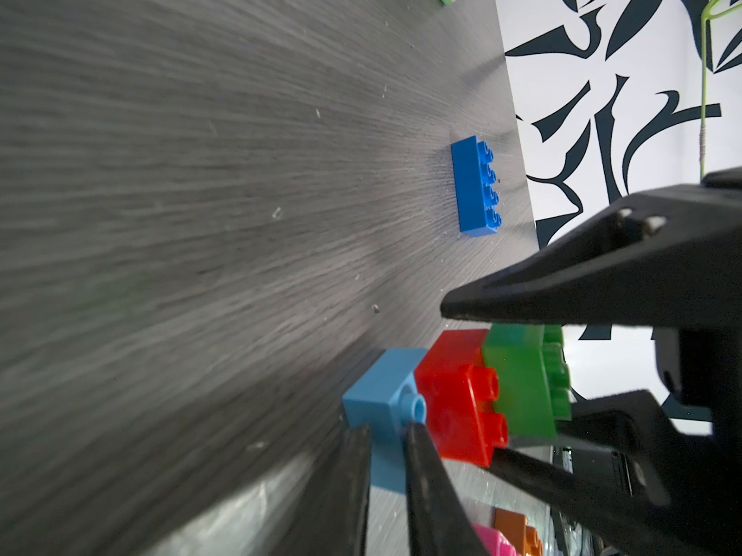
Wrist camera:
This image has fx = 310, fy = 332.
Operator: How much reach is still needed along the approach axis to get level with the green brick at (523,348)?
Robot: 1.1 cm
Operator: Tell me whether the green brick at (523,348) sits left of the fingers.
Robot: no
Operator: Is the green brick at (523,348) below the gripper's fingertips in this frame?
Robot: no
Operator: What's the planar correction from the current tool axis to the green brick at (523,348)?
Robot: right 4.3 cm; up 2.6 cm
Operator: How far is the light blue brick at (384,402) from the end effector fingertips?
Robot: 1.7 cm
